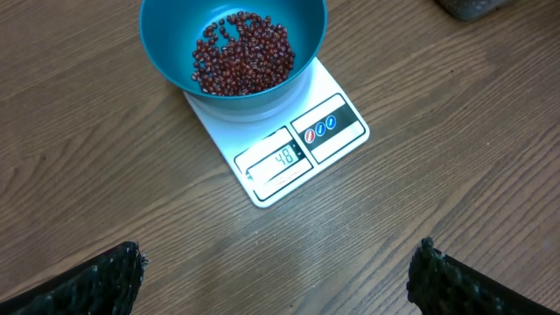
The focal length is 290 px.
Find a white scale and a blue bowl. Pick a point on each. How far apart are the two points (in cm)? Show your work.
White scale: at (281, 143), depth: about 31.0 cm
Blue bowl: at (176, 20), depth: about 29.2 cm
Difference in the image plane: about 16.6 cm
Depth difference = 31.0 - 29.2 = 1.8 cm
Distance = sqrt(difference in the image plane^2 + depth difference^2) = sqrt(16.6^2 + 1.8^2) = 16.7 cm
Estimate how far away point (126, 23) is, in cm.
37.4
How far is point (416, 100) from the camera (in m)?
0.35
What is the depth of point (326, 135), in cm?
31.6
